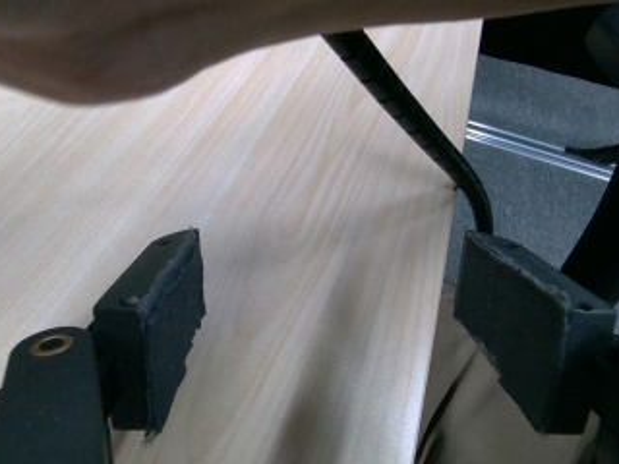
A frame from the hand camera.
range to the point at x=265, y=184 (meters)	0.206
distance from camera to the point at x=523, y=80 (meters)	1.473
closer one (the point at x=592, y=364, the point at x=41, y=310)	point at x=592, y=364
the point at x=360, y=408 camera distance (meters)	0.149
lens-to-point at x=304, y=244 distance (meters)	0.188
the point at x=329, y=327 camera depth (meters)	0.166
